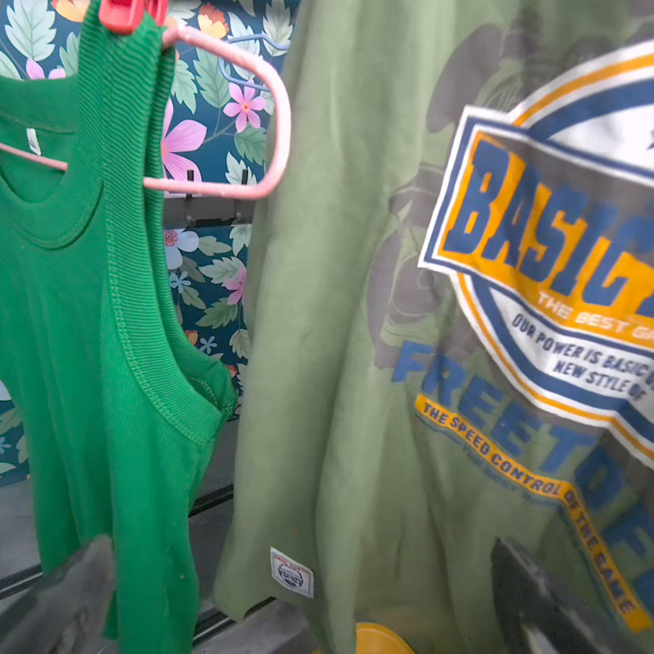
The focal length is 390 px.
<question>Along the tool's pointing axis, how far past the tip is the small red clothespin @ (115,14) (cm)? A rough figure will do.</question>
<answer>11 cm</answer>
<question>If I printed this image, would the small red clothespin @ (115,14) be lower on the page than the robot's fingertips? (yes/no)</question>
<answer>no</answer>
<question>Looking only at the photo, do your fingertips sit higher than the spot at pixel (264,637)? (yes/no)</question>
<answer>yes</answer>
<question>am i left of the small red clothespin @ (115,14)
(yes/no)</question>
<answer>no</answer>
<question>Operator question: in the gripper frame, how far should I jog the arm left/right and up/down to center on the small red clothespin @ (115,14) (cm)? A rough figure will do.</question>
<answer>7 cm left, 12 cm up</answer>
